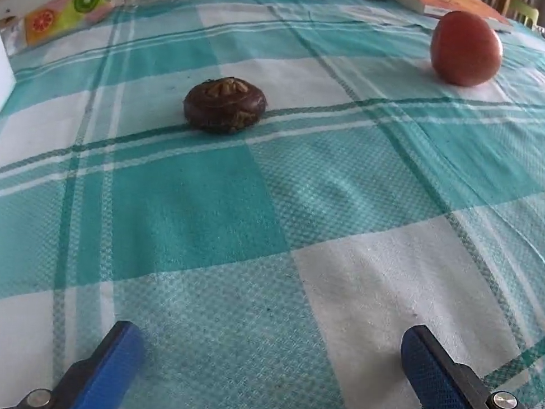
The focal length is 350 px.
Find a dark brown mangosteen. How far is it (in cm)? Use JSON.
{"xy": [225, 106], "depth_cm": 17.3}
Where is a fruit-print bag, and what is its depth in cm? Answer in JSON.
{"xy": [65, 10], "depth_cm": 29.9}
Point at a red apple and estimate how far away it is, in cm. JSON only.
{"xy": [465, 49], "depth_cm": 20.9}
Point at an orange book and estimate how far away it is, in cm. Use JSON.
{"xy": [448, 1], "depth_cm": 38.9}
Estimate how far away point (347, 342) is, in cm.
11.5
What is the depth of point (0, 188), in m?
0.158
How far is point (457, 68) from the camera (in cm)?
22.2
